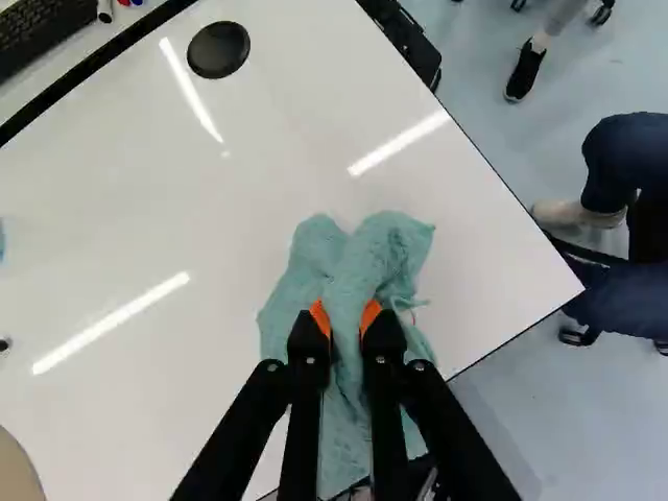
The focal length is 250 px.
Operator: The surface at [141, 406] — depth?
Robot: about 284 millimetres
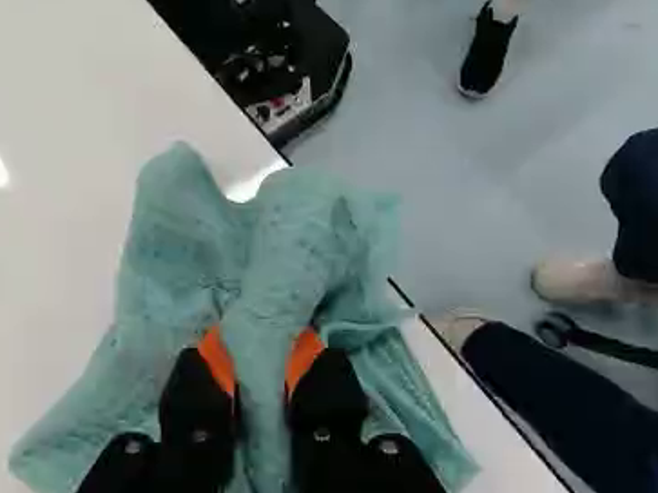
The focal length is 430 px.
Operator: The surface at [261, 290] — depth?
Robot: about 141 millimetres
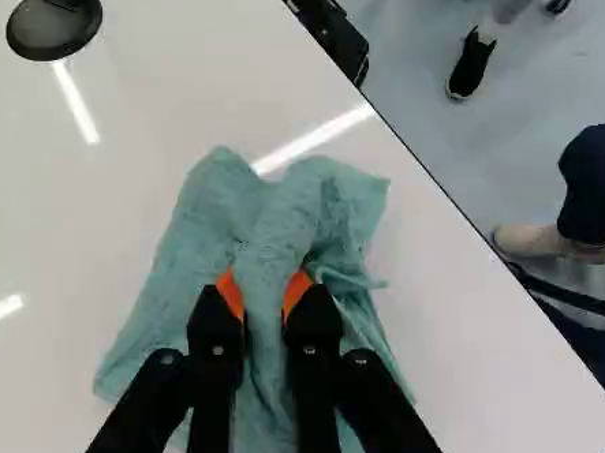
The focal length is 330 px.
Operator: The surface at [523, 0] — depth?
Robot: about 1077 millimetres
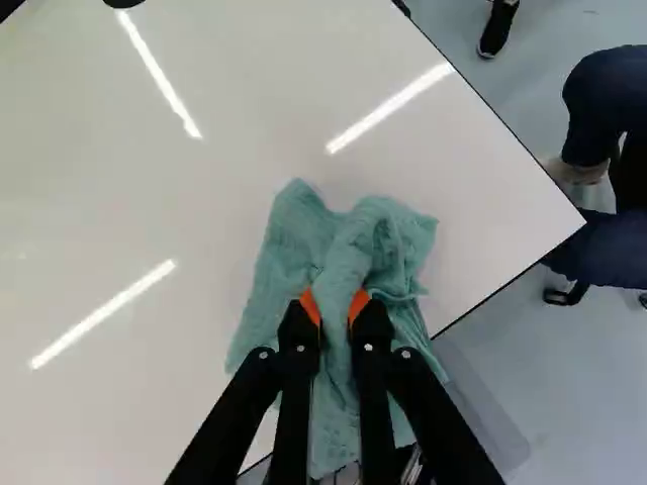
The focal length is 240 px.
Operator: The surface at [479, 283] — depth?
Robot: about 208 millimetres
